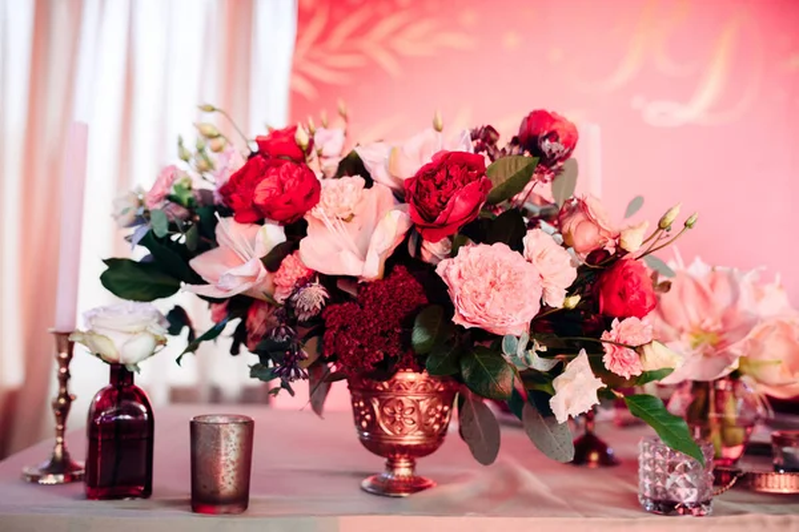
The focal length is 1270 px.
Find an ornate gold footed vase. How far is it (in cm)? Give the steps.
Position in the image: (401, 426)
Edge pixels: (390, 496), (410, 371)
Apparent span = √((410 - 390)² + (496 - 371)²) = 127 px
Actual span ≈ 13.3 cm
Depth = focal length · actual span / apparent span = 1270 · 13.3 / 127 = 133.0 cm
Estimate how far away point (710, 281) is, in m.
1.505
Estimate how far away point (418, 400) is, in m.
1.320
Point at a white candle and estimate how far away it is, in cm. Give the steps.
Position in the image: (69, 226)
Edge pixels: (64, 330), (77, 123)
Apparent span = √((77 - 64)² + (330 - 123)²) = 207 px
Actual span ≈ 23.3 cm
Depth = focal length · actual span / apparent span = 1270 · 23.3 / 207 = 143.0 cm
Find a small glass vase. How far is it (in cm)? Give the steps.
Position in the image: (120, 440)
Edge pixels: (117, 498), (123, 366)
Apparent span = √((123 - 117)² + (498 - 366)²) = 132 px
Actual span ≈ 13.3 cm
Depth = focal length · actual span / apparent span = 1270 · 13.3 / 132 = 128.0 cm
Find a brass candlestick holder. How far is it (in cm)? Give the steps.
Position in the image: (60, 410)
Edge pixels: (53, 483), (67, 333)
Apparent span = √((67 - 53)² + (483 - 333)²) = 151 px
Actual span ≈ 16.6 cm
Depth = focal length · actual span / apparent span = 1270 · 16.6 / 151 = 139.6 cm
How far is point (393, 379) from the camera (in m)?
1.315
